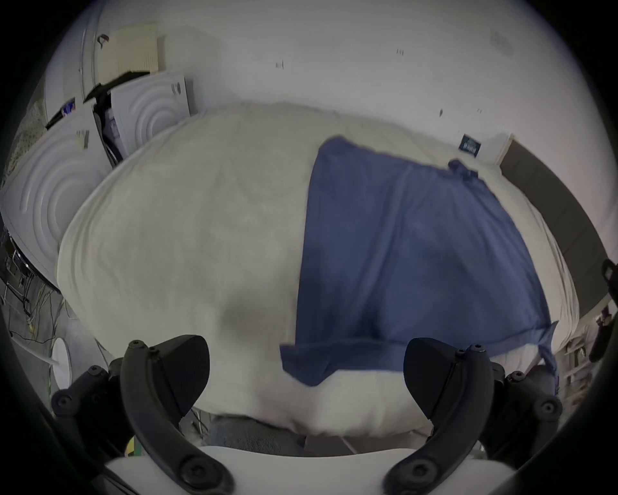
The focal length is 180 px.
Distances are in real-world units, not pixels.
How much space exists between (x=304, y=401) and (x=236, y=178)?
343 millimetres

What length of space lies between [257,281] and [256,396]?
0.391 feet

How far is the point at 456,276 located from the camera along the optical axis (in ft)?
0.71

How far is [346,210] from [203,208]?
224 millimetres

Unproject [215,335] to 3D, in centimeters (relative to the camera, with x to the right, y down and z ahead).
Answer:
(-9.3, 8.6, 15.4)

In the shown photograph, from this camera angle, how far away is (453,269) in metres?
0.23

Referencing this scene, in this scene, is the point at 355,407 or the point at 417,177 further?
the point at 417,177

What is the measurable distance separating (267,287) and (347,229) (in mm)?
134

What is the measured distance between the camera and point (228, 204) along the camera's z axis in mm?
260

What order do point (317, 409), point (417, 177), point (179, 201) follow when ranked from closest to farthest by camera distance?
point (317, 409) < point (179, 201) < point (417, 177)

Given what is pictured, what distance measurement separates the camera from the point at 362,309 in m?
0.19

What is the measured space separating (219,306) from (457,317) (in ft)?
0.97

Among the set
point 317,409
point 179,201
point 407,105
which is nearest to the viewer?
point 317,409

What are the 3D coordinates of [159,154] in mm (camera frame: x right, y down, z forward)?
(-447, -281, 379)

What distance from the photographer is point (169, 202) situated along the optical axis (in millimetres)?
257

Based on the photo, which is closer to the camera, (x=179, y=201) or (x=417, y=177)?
(x=179, y=201)

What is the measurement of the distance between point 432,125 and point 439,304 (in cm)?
116.8

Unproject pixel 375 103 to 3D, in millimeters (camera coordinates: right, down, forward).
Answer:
(372, -821, 782)

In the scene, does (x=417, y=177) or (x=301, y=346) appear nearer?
(x=301, y=346)

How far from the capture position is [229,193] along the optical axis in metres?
0.28

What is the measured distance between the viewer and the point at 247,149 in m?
0.38

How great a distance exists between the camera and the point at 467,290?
20.4 cm

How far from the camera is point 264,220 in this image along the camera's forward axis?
0.810 ft
